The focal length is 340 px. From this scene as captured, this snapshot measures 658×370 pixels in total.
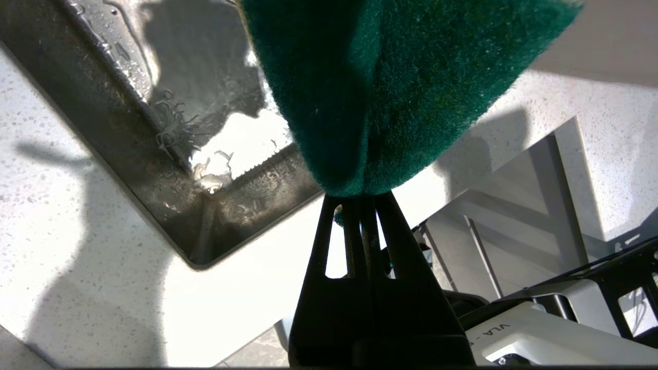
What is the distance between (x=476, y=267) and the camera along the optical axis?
103.3 centimetres

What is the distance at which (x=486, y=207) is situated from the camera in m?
0.79

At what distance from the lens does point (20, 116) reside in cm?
26.7

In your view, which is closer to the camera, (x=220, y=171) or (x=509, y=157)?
(x=509, y=157)

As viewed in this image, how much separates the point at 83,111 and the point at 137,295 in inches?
7.32

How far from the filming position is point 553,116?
1.418 ft

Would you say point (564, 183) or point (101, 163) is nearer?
point (101, 163)

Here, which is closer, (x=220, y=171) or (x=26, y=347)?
(x=26, y=347)

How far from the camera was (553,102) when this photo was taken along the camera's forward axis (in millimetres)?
426

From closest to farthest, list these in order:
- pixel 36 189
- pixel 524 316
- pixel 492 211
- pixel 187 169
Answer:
pixel 36 189
pixel 524 316
pixel 187 169
pixel 492 211

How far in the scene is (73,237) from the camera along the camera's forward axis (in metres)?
0.30

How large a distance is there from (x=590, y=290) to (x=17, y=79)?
663 mm

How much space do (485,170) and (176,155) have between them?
1.426ft

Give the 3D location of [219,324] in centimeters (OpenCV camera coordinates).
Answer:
(-11.8, 14.5, 36.3)

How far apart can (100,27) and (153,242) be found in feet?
1.02

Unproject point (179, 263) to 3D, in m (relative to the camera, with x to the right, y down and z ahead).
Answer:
(-0.150, 0.074, 0.338)

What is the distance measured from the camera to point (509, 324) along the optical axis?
1.352 feet

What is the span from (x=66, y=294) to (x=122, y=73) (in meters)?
0.29

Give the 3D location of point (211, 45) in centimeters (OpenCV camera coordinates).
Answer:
(-17.0, -21.1, 48.5)

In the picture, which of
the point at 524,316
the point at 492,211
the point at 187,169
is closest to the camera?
the point at 524,316

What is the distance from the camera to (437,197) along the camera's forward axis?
40.9 centimetres

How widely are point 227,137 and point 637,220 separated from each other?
635mm

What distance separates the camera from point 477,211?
84.6 cm
